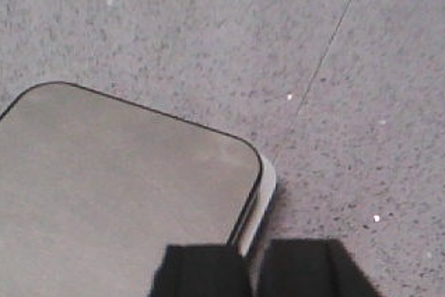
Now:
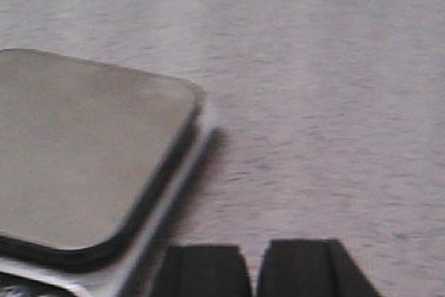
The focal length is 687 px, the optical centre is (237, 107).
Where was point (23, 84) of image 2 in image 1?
[66, 138]
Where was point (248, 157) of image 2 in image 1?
[310, 224]
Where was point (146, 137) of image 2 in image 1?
[200, 227]
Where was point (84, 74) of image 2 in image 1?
[133, 125]
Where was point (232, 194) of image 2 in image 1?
hidden
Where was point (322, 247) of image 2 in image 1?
on the gripper
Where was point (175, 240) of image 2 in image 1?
out of view
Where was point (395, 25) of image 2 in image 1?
out of view
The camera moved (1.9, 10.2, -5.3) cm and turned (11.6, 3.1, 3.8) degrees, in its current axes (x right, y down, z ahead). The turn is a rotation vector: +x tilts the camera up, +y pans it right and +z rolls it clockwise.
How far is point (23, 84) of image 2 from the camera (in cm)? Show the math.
Match in image 1: (66, 138)
Lens distortion: small
Without the rotation = (66, 138) rotated by (-11.6, -3.1, -3.8) degrees = (27, 295)
Disparity in y = 295 − 84 = 211 px
Pixels from centre = 295 − 107 = 188 px
Depth = (focal length × move down − pixels from centre × move ahead) ÷ disparity = (687 × 10.2 − 188 × (-5.3)) ÷ 211 = (7007.4 − (-996.4)) ÷ 211 = 8003.8 ÷ 211 = 37.9 cm
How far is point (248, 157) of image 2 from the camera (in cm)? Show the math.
Match in image 1: (310, 224)
Lens distortion: small
Without the rotation = (310, 224) rotated by (-11.6, -3.1, -3.8) degrees = (288, 369)
Disparity in y = 369 − 157 = 212 px
Pixels from centre = 369 − 107 = 262 px
Depth = (focal length × move down − pixels from centre × move ahead) ÷ disparity = (687 × 10.2 − 262 × (-5.3)) ÷ 212 = (7007.4 − (-1388.6)) ÷ 212 = 8396 ÷ 212 = 39.6 cm
